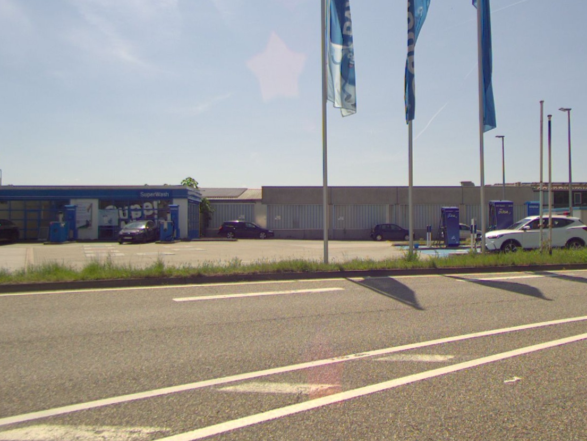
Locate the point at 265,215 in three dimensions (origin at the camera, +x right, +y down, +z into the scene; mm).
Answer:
(-2476, -455, 47120)

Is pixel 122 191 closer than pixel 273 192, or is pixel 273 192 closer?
pixel 122 191

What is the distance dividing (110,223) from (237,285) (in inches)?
1262

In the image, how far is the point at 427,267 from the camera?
39.5 ft

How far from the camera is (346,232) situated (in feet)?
154

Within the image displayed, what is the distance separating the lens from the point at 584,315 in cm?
693

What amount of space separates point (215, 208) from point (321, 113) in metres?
35.3

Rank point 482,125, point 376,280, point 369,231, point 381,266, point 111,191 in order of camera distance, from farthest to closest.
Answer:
point 369,231 → point 111,191 → point 482,125 → point 381,266 → point 376,280

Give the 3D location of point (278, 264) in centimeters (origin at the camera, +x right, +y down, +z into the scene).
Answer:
(-29, 87, 1088)

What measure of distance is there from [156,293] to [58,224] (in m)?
30.2

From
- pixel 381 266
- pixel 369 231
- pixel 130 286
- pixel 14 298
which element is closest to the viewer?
pixel 14 298

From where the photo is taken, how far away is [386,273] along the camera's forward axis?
36.2ft

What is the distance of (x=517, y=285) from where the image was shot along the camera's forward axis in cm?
946

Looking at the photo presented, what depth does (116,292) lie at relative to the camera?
27.0 ft

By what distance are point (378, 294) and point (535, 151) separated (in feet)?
33.2

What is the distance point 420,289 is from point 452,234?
72.2 ft

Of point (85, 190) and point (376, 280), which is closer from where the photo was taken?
point (376, 280)

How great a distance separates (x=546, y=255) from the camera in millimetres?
13668

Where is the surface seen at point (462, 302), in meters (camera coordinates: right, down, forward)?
(2.51, 1.17, 7.68)

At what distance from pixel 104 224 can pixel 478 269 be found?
3725 cm

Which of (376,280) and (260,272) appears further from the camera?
(260,272)

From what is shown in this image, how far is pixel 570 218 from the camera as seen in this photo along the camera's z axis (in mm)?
20684

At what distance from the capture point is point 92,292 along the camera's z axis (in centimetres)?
820
